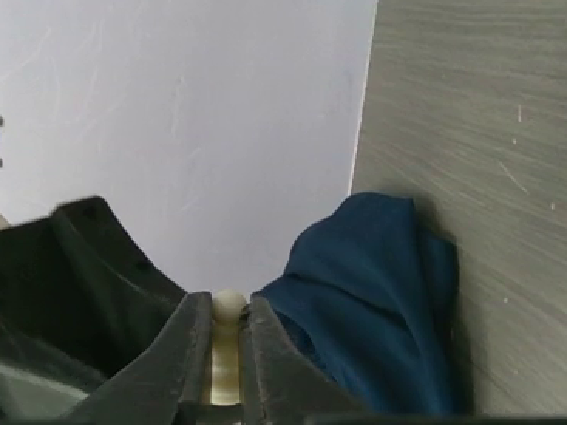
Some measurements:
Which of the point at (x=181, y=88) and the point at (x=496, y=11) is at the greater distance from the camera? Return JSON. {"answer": "point at (x=181, y=88)"}
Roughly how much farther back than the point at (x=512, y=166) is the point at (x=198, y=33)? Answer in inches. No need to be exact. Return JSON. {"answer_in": 9}
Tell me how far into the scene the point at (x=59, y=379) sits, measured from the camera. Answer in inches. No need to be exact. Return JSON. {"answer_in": 7}
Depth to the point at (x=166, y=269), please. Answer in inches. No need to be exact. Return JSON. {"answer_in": 29}
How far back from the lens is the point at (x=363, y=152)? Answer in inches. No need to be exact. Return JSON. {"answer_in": 26}
